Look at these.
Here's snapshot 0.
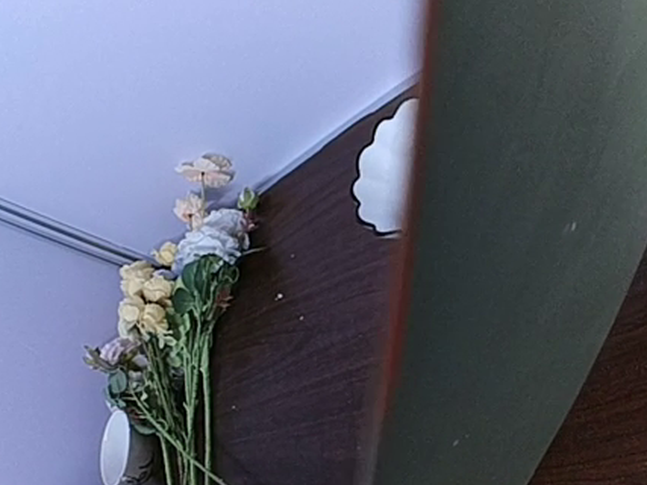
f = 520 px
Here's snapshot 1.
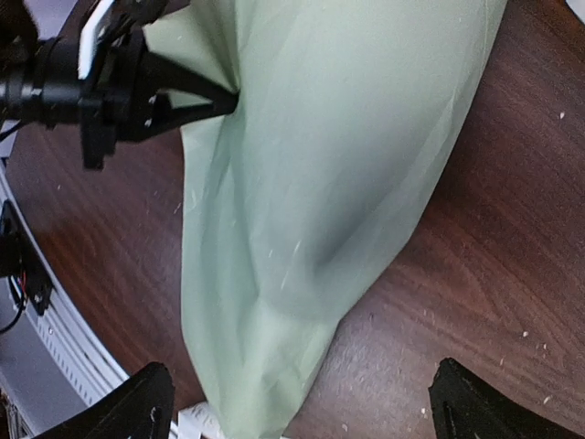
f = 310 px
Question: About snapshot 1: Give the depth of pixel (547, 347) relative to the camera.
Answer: 153 mm

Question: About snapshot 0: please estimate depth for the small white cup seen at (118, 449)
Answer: 672 mm

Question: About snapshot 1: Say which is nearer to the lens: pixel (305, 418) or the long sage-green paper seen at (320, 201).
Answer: the long sage-green paper seen at (320, 201)

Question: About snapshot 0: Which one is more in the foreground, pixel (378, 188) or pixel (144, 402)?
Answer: pixel (378, 188)

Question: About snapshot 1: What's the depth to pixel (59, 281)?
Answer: 299 mm

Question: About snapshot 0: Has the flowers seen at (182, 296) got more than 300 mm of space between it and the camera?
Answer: yes

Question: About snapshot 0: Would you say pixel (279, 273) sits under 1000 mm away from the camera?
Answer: yes

